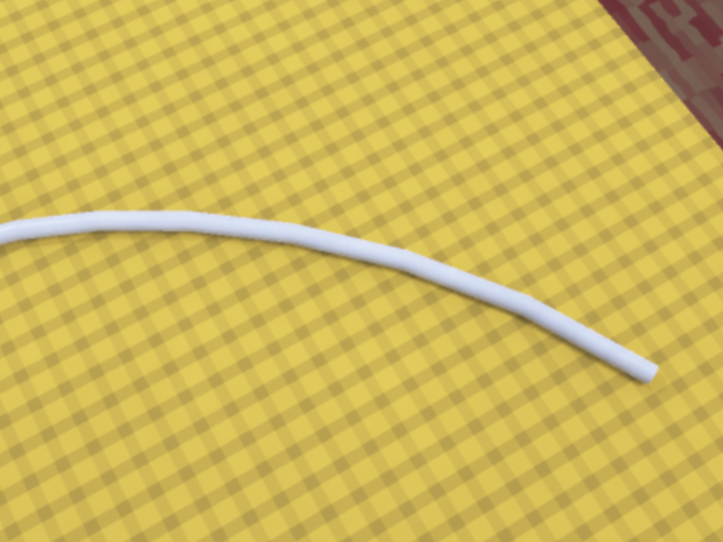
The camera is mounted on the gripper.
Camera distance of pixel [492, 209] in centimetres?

28.6 cm

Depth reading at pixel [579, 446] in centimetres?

26.3 cm

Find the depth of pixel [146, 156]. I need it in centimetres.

28.4 cm

